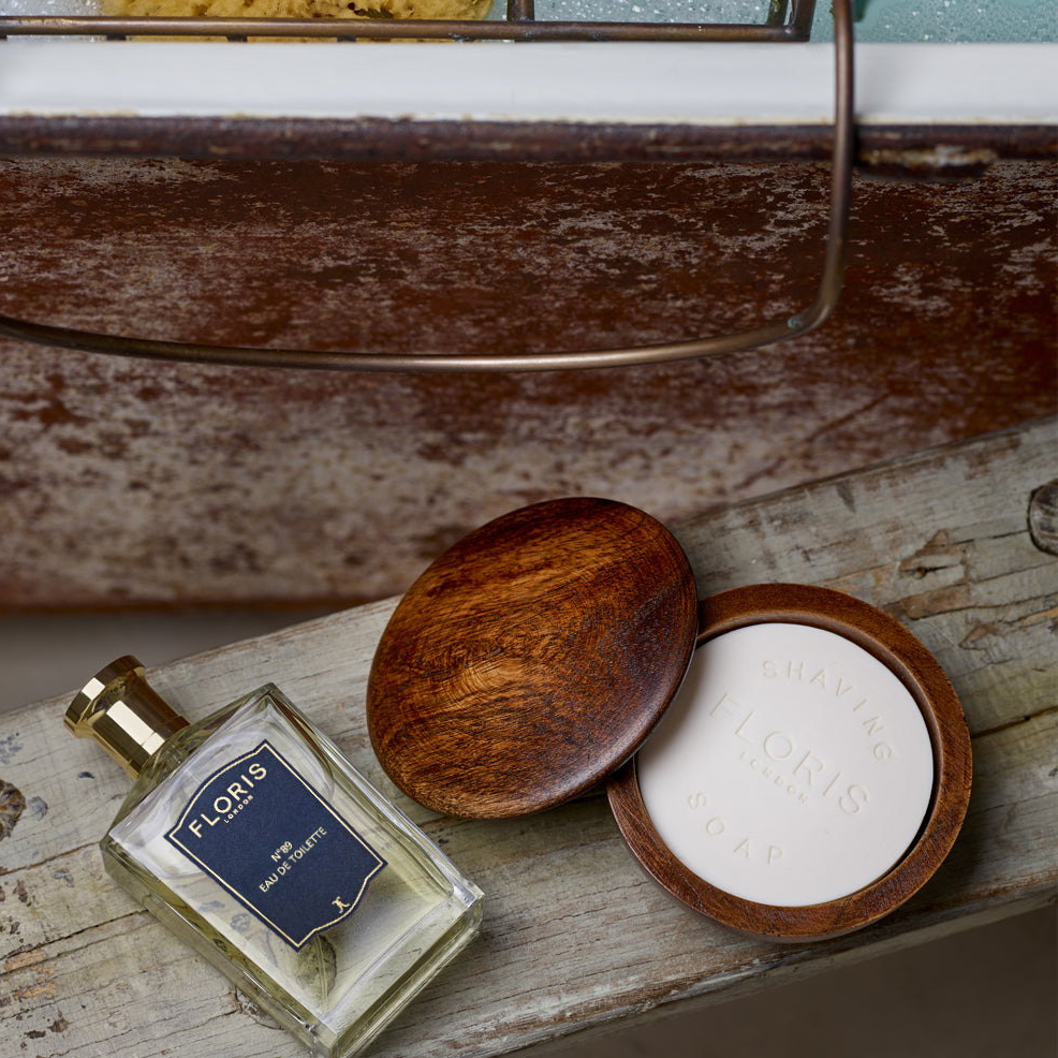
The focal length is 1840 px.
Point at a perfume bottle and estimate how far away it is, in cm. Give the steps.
Position in the image: (274, 861)
Edge pixels: (88, 682), (416, 992)
Size in pixels = sqrt((416 - 88)^2 + (992 - 682)^2) = 451 px
Actual size ≈ 12.3 cm
Depth = focal length * actual size / size in pixels = 1840 * 12.3 / 451 = 50.2 cm
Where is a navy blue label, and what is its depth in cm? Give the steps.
Position in the image: (275, 847)
Edge pixels: (203, 784), (350, 908)
Size in pixels = sqrt((350 - 203)^2 + (908 - 784)^2) = 192 px
Actual size ≈ 5.2 cm
Depth = focal length * actual size / size in pixels = 1840 * 5.2 / 192 = 49.8 cm
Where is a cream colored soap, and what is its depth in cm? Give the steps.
Position in the image: (789, 766)
Edge pixels: (637, 761), (930, 772)
Size in pixels = sqrt((930 - 637)^2 + (772 - 761)^2) = 293 px
Actual size ≈ 8.1 cm
Depth = focal length * actual size / size in pixels = 1840 * 8.1 / 293 = 50.9 cm
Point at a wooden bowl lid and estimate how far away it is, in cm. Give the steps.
Position in the image: (531, 658)
Edge pixels: (397, 782), (667, 532)
Size in pixels = sqrt((667 - 397)^2 + (782 - 532)^2) = 368 px
Actual size ≈ 10.1 cm
Depth = focal length * actual size / size in pixels = 1840 * 10.1 / 368 = 50.5 cm
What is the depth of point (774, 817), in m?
0.502
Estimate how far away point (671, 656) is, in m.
0.498
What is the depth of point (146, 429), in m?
0.652
